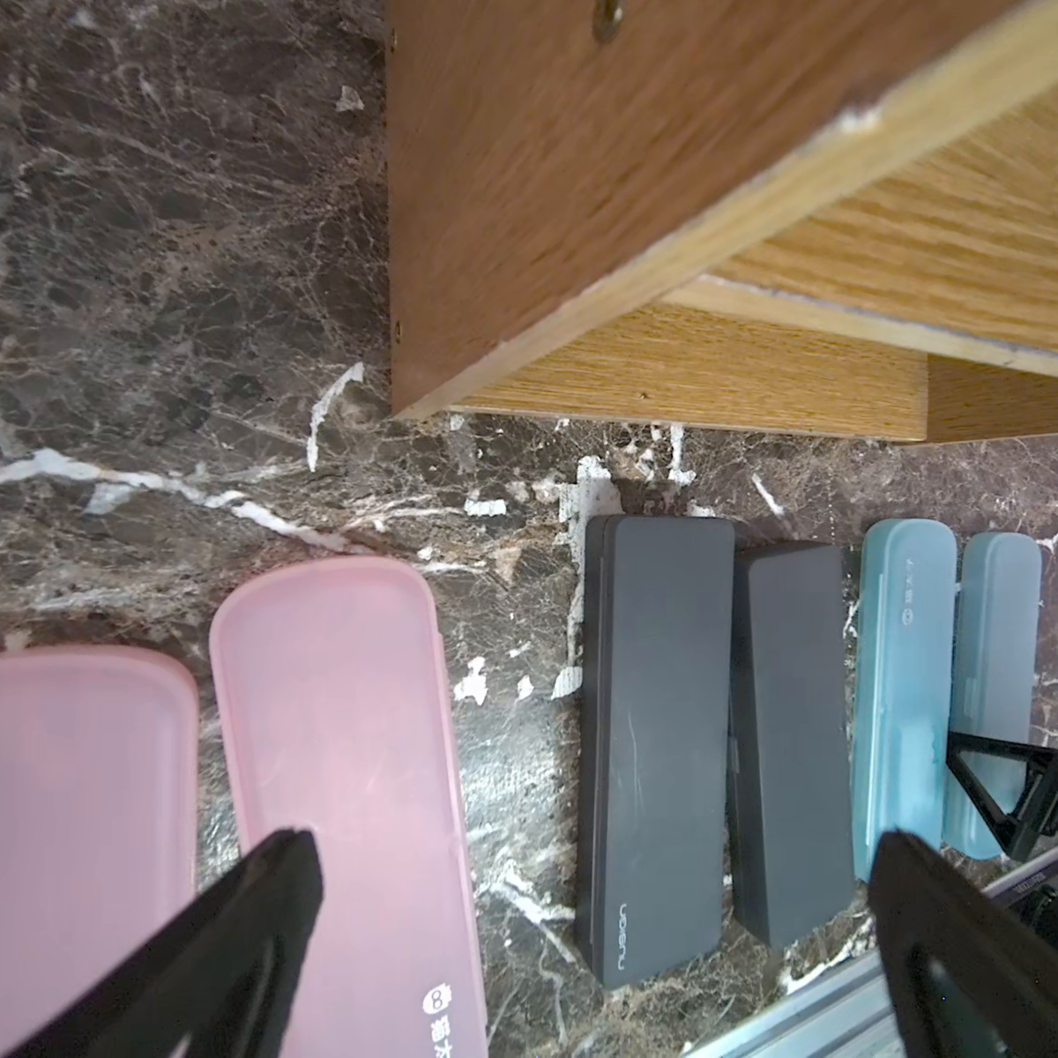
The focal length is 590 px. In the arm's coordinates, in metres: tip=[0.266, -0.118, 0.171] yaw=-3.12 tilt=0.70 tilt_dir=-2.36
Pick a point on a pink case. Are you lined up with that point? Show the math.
Pink case: pixel (325, 641)
Where the gripper would land if lowered vertically: (394, 674)
Error right in the image: about -0.023 m
Error up in the image: about 0.013 m
Image right, in the arm's axes = (cos(yaw), sin(yaw)) = (cos(-3.12), sin(-3.12)) = (-1.000, -0.022)
Image up, in the arm's axes = (-sin(yaw), cos(yaw)) = (0.022, -1.000)
Move = error right * image right + error up * image up = -0.023 * (-1.000, -0.022) + 0.013 * (0.022, -1.000) = (0.023, -0.012) m
Goal = tip + move = (0.266, -0.118) + (0.023, -0.012) = (0.289, -0.130) m
Distance to move = sqrt(0.023^2 + (-0.012)^2) = 0.026 m
Lined up (within 0.02 m)? 0.026 >= 0.02, so no
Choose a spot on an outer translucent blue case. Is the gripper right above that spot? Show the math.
Outer translucent blue case: pixel (907, 589)
Where the gripper would land if lowered vertically: (394, 674)
Error right in the image: about 0.306 m
Error up in the image: about 0.010 m
Image right, in the arm's axes = (cos(yaw), sin(yaw)) = (cos(-3.12), sin(-3.12)) = (-1.000, -0.022)
Image up, in the arm's axes = (-sin(yaw), cos(yaw)) = (0.022, -1.000)
Move = error right * image right + error up * image up = 0.306 * (-1.000, -0.022) + 0.010 * (0.022, -1.000) = (-0.306, -0.017) m
Goal = tip + move = (0.266, -0.118) + (-0.306, -0.017) = (-0.040, -0.135) m
Distance to move = sqrt((-0.306)^2 + (-0.017)^2) = 0.306 m
Lined up (within 0.02 m)? 0.306 >= 0.02, so no
